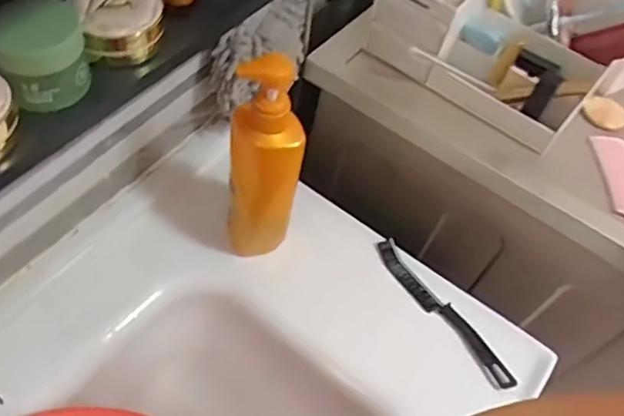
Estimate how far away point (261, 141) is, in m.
0.548
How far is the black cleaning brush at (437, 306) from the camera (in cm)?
66.7
